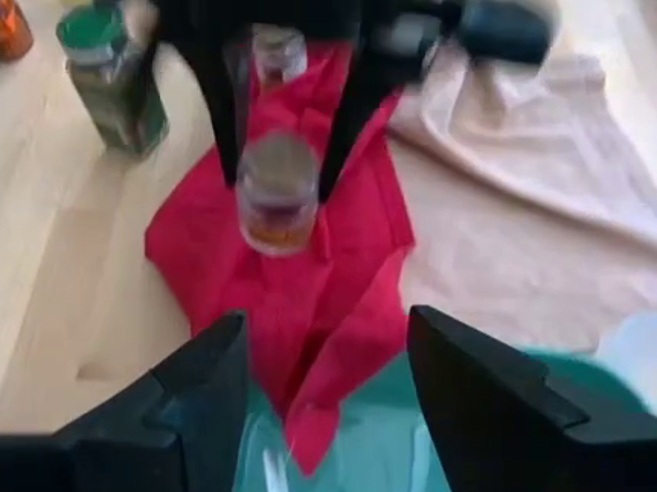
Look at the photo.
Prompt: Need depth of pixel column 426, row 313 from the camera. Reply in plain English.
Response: Seen from the camera, pixel column 426, row 313 lies at a depth of 104 millimeters.

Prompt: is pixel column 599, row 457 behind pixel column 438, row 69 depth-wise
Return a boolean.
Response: False

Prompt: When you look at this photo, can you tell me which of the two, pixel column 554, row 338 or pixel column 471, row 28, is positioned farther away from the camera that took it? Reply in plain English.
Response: Comparing pixel column 471, row 28 and pixel column 554, row 338, the more distant object is pixel column 554, row 338.

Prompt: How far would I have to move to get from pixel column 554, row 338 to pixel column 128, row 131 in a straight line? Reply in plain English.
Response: In the real scene, pixel column 554, row 338 and pixel column 128, row 131 are separated by 324 millimeters, point to point.

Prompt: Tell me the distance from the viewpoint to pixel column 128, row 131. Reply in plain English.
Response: Pixel column 128, row 131 sits 357 millimeters from the camera.

